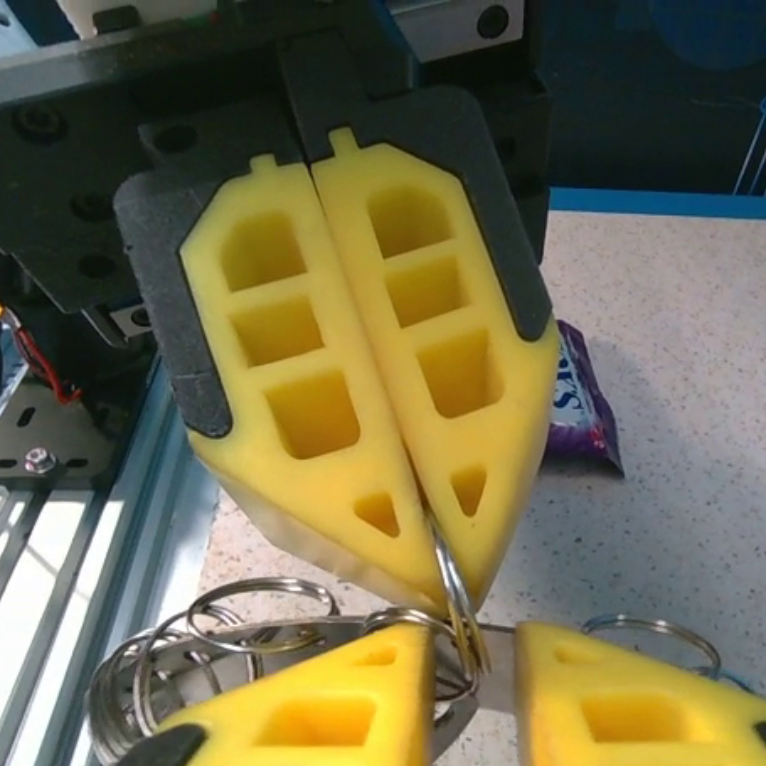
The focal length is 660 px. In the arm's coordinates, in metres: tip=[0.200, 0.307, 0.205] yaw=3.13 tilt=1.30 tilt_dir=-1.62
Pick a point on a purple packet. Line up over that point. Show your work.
Purple packet: pixel (581, 420)
Where the gripper would land: (475, 655)
Error right in the picture ≈ 0.083 m
Error up in the picture ≈ 0.234 m
Picture right, in the arm's axes = (cos(yaw), sin(yaw)) = (cos(3.13), sin(3.13)) = (-1.000, 0.012)
Picture up, in the arm's axes = (-sin(yaw), cos(yaw)) = (-0.012, -1.000)
Move = error right × picture right + error up × picture up = 0.083 × (-1.000, 0.012) + 0.234 × (-0.012, -1.000) = (-0.086, -0.233) m
Goal = tip + move = (0.200, 0.307) + (-0.086, -0.233) = (0.114, 0.074) m
Length of the move = √((-0.086)² + (-0.233)²) = 0.248 m
Lined up before moving (within 0.02 m)? 0.248 ≥ 0.02, so no
